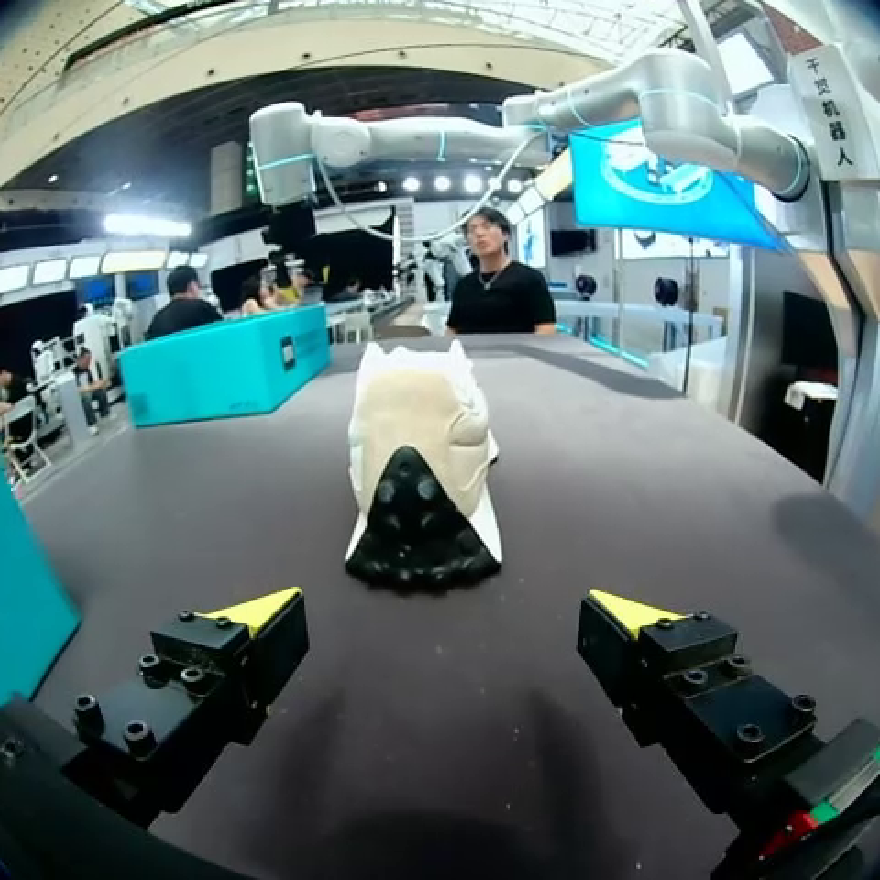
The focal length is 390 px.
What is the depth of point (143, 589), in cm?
19.6
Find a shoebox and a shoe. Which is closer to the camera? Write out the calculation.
Shoebox: at (228, 367), depth ≈ 49.7 cm
Shoe: at (424, 450), depth ≈ 18.6 cm
Compare the depths: 18.6 < 49.7
Closer to the camera: shoe
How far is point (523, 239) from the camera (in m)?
6.35
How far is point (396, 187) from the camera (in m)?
5.76
